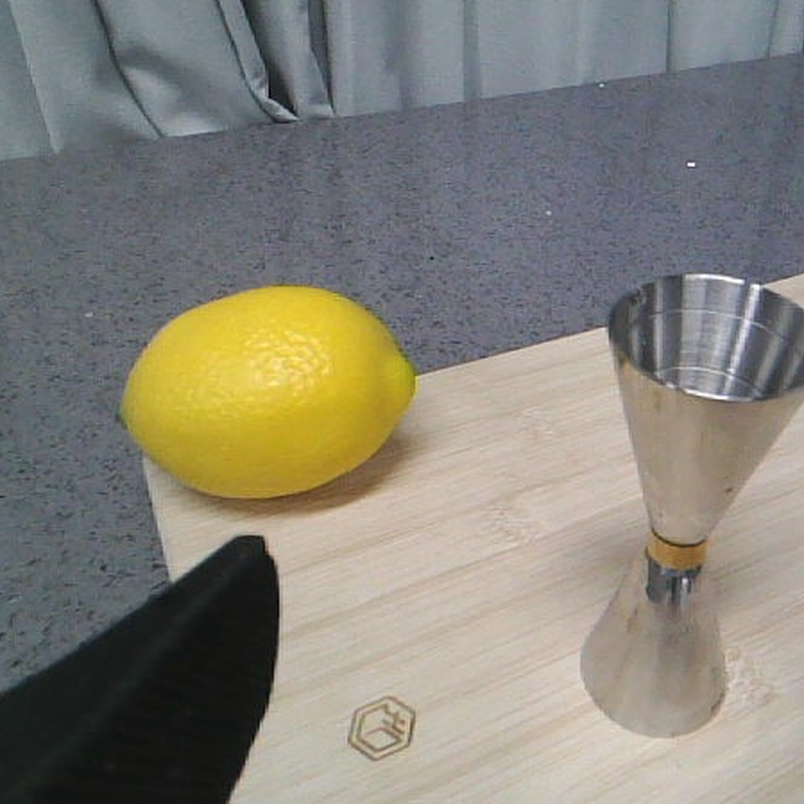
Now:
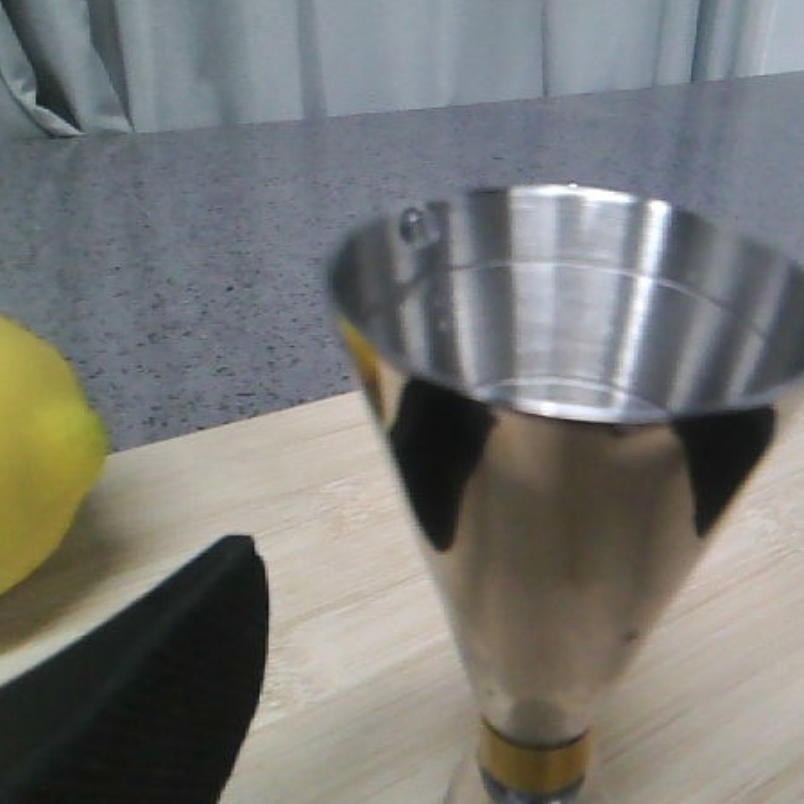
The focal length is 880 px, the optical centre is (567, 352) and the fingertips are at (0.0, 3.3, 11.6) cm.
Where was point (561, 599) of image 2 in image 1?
[699, 468]
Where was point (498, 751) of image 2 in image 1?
[659, 546]
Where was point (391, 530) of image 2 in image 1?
[569, 441]
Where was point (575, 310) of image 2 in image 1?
[711, 334]
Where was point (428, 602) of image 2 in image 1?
[597, 486]
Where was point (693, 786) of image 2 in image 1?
[761, 600]
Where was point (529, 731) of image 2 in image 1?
[676, 536]
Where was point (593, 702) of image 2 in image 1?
[709, 523]
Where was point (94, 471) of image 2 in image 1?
[410, 398]
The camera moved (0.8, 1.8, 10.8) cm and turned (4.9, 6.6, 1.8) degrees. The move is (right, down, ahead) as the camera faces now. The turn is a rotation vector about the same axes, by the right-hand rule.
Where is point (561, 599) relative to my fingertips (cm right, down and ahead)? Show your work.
Same point in image 1: (699, 468)
Lens distortion: small
Corrected for the turn = (699, 468) rotated by (-4.9, -6.6, -1.8) degrees = (603, 541)
Shift in y = 541 - 599 = -58 px
Pixels from centre = 541 - 352 = 189 px
Depth = (focal length * move down - pixels from centre * move ahead) / shift = (880 * 1.8 - 189 * 10.8) / (-58) = (1584 - 2041.2) / (-58) = -457.2 / (-58) = 7.9 cm
Right of the camera = (x - centre x) * depth / focal length = (561 - 567) * 7.9 / 880 = -0.1 cm
Down from the camera = (y - centre y) * depth / focal length = (599 - 352) * 7.9 / 880 = 2.2 cm
Offset = (right, down, depth) - fingertips = (-0.1, 2.2, 7.9) - (0.0, 3.3, 11.6) = (-0.1, -1.1, -3.7) cm
Between the fingers? no
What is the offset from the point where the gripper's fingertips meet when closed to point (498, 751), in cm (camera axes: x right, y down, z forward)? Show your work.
Same point in image 1: (659, 546)
Lens distortion: small
Corrected for the turn = (659, 546) rotated by (-4.9, -6.6, -1.8) degrees = (566, 624)
Shift in y = 624 - 751 = -127 px
Pixels from centre = 624 - 352 = 272 px
Depth = (focal length * move down - pixels from centre * move ahead) / shift = (880 * 1.8 - 272 * 10.8) / (-127) = (1584 - 2937.6) / (-127) = -1353.6 / (-127) = 10.7 cm
Right of the camera = (x - centre x) * depth / focal length = (498 - 567) * 10.7 / 880 = -0.8 cm
Down from the camera = (y - centre y) * depth / focal length = (751 - 352) * 10.7 / 880 = 4.9 cm
Offset = (right, down, depth) - fingertips = (-0.8, 4.9, 10.7) - (0.0, 3.3, 11.6) = (-0.8, 1.6, -0.9) cm
Between the fingers? maybe
